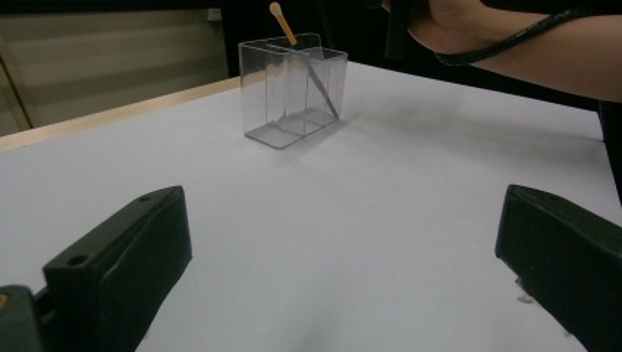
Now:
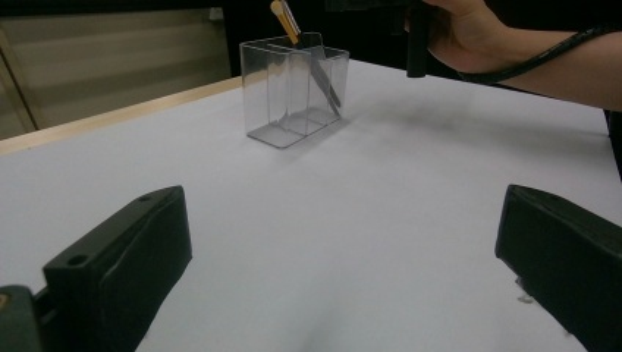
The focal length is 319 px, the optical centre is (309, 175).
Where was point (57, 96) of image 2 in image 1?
[53, 94]
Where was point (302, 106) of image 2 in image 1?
[301, 106]
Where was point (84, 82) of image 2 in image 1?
[80, 81]
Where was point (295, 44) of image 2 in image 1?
[294, 45]
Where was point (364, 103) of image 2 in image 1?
[362, 104]
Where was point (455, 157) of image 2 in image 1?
[452, 159]
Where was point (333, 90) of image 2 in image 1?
[332, 91]
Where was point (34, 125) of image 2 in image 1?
[29, 123]
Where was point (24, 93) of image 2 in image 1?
[19, 91]
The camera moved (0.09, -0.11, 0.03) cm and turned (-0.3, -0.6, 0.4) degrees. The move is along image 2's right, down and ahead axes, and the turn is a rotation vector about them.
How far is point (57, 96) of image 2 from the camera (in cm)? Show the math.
Match in image 1: (53, 94)
Lens distortion: small
With the camera's turn undone = (53, 94) rotated by (0.3, 0.6, -0.4) degrees = (58, 95)
Shift in x = 58 − 57 = 1 px, too small to triangulate
Depth by eye ≈ 123.9 cm
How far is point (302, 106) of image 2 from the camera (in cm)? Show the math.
Match in image 1: (301, 106)
Lens distortion: small
With the camera's turn undone = (301, 106) rotated by (0.3, 0.6, -0.4) degrees = (304, 104)
Shift in x = 304 − 302 = 2 px, too small to triangulate
Depth by eye ≈ 34.1 cm
